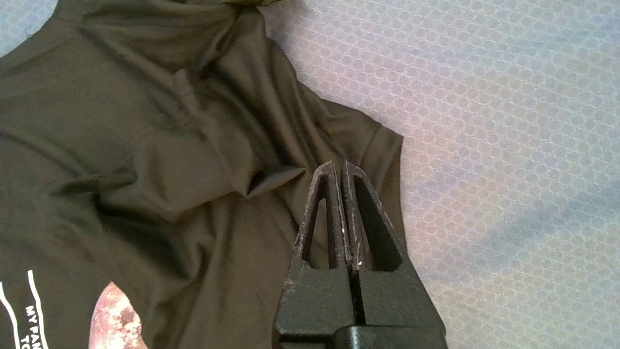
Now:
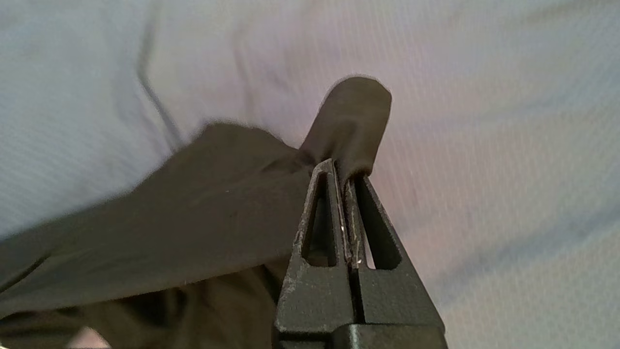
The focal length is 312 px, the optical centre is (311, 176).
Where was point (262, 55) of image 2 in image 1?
out of view
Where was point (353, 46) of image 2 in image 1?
out of view
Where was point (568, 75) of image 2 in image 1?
out of view
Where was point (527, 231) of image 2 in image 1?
[605, 178]
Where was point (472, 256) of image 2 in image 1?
[531, 207]
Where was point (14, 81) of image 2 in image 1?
out of view
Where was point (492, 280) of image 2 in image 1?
[553, 234]
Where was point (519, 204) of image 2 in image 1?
[599, 145]
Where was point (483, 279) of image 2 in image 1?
[541, 234]
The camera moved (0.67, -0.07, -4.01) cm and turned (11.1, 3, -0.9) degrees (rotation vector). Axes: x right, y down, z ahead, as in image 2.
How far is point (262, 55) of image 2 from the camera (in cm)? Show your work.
In image 1: out of view, so can't triangulate
Estimated depth ≈ 28.0 cm
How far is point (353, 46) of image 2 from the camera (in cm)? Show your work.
In image 1: out of view, so can't triangulate
Estimated depth ≈ 27.5 cm
